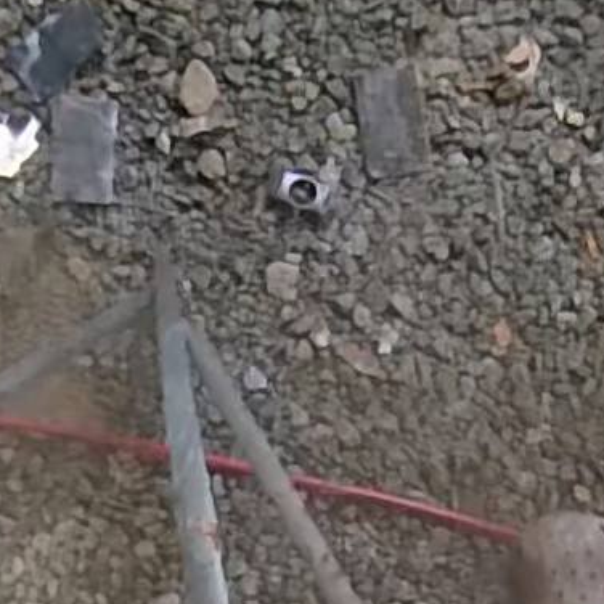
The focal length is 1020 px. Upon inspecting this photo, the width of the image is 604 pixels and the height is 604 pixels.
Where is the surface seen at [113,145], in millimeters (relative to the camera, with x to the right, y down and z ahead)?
(-210, -174, 1128)

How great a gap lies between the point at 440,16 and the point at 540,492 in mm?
516

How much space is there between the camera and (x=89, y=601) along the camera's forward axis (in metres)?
1.143

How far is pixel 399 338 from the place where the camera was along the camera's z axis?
109.1cm

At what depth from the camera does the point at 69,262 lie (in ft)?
3.723

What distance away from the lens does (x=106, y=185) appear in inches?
44.42

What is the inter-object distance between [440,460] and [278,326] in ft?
0.732

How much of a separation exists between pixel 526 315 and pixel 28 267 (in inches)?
21.66

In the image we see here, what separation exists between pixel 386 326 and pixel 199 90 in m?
0.327

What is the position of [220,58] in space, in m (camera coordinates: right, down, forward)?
(-0.089, -0.267, 1.111)

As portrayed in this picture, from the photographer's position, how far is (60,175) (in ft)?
3.736

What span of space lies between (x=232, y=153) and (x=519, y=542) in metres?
0.509

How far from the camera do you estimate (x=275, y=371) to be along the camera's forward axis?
111.0cm

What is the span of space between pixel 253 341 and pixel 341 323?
0.323 feet

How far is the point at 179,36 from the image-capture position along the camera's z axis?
111.5 cm

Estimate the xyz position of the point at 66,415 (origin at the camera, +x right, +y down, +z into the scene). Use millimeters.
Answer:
(-264, 127, 1141)

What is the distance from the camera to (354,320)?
1096 millimetres

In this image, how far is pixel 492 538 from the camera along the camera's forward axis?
1087 mm
